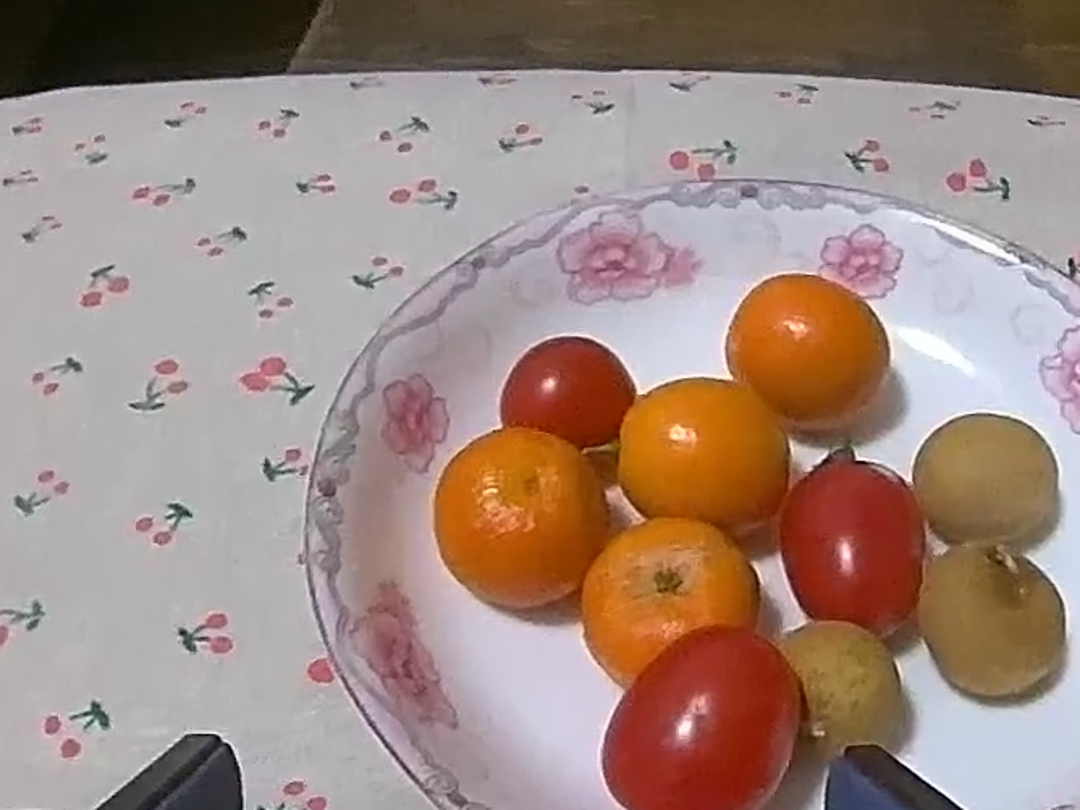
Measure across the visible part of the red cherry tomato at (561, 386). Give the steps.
Actual size: about 2.5 cm
Edges: (511, 371), (627, 406)
Size in pixels = sqrt((627 - 511)^2 + (406 - 371)^2) = 121 px
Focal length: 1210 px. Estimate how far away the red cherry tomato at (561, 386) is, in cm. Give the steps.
Distance = focal length * actual size / size in pixels = 1210 * 2.5 / 121 = 25.0 cm
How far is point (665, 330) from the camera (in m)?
0.28
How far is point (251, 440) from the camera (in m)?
0.28
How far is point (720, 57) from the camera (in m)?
0.40
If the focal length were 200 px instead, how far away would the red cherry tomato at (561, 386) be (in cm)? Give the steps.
Distance = focal length * actual size / size in pixels = 200 * 2.5 / 121 = 4.1 cm
